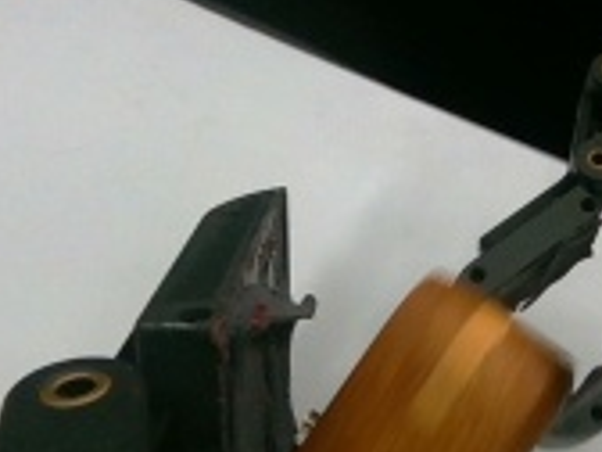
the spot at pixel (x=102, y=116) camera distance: 16.8in
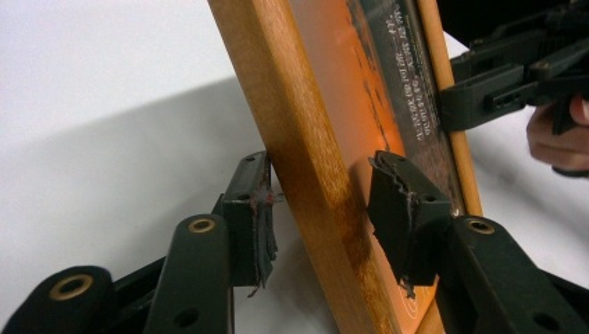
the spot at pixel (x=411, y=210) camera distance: 2.9in
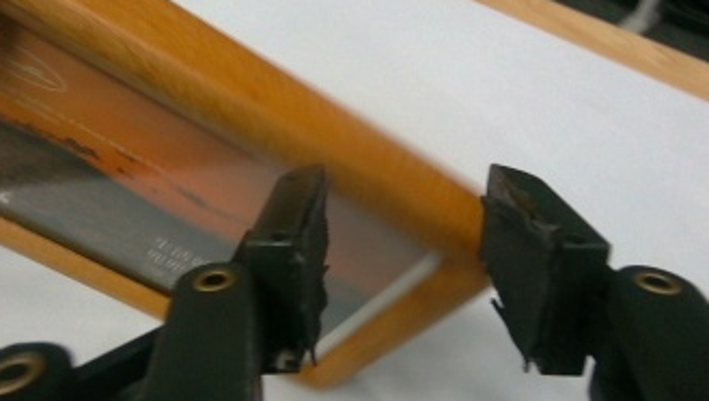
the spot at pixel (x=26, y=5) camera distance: 3.4in
